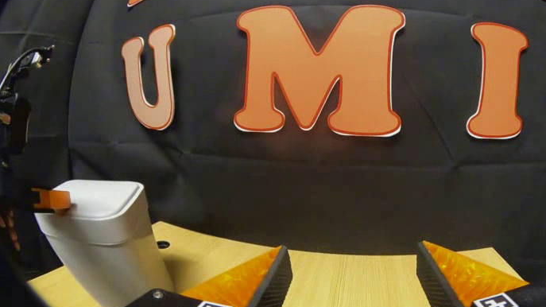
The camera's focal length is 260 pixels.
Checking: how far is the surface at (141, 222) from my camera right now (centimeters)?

approximately 40.5 cm

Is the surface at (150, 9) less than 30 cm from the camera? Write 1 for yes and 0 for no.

0

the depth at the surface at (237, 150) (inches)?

approximately 24.1 in

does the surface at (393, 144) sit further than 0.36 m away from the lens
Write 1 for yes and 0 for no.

1

